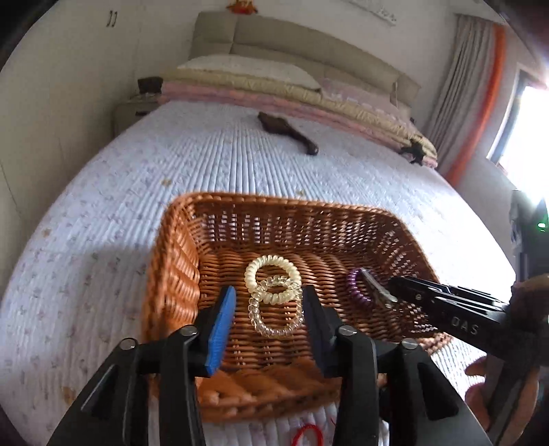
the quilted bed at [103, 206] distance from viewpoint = 23.3cm
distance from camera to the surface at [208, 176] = 33.7cm
